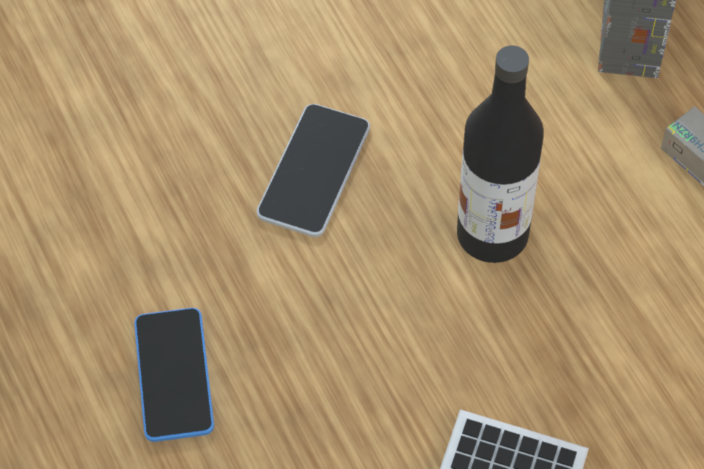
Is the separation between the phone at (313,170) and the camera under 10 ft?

Yes

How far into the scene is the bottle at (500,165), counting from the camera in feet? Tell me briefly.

Maybe 5.5 ft.

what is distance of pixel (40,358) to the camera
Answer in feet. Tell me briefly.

Its depth is about 5.9 ft.

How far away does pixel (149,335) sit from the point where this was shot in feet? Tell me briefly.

Close to 5.9 ft.

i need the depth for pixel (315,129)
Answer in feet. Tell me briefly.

It's 6.3 ft away.

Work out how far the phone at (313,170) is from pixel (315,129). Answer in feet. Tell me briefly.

Straight line: 0.2 ft.

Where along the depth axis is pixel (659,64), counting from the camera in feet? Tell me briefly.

Depth: 6.3 ft.

